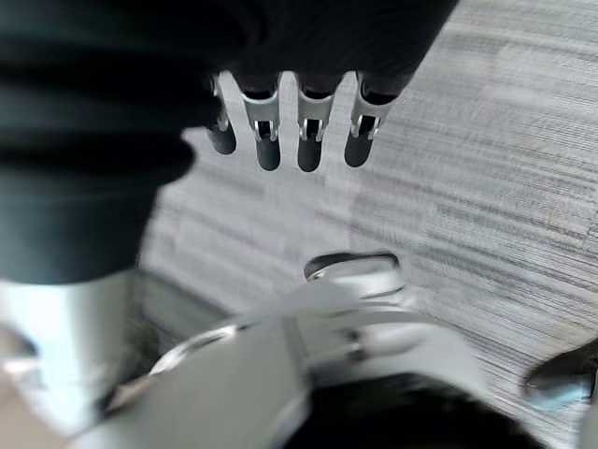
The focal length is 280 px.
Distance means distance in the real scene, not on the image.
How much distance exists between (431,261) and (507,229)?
5.45 inches

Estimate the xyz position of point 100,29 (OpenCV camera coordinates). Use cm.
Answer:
(-2.6, -2.8, 3.8)

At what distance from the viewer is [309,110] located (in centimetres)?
13.8

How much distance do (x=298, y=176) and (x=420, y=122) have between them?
27.2 cm

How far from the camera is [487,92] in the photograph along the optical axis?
0.54 metres

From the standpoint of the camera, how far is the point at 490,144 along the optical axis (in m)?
0.53

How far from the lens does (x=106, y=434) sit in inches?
3.46

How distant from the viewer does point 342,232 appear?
23.65 inches

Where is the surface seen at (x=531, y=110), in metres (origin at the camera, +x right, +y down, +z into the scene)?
(0.439, -0.227, 0.514)

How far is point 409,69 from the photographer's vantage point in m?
0.08

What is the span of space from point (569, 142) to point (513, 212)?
0.15 m

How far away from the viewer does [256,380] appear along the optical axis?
0.11 meters

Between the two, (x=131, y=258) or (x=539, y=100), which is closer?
(x=131, y=258)

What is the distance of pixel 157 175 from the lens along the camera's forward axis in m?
0.06

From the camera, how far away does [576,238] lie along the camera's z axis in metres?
0.47

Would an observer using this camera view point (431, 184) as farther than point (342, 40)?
Yes

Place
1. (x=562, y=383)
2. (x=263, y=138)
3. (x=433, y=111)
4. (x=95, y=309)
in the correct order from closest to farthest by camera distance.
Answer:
(x=95, y=309), (x=263, y=138), (x=562, y=383), (x=433, y=111)

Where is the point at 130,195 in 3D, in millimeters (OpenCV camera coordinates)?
(-30, -7, 53)

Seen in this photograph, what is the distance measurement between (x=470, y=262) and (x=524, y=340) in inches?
6.13

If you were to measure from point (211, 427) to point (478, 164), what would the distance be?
23.95 inches

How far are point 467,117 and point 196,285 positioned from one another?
0.71m

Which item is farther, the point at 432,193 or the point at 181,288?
the point at 181,288

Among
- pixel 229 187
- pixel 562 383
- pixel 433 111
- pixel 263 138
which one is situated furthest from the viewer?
pixel 229 187
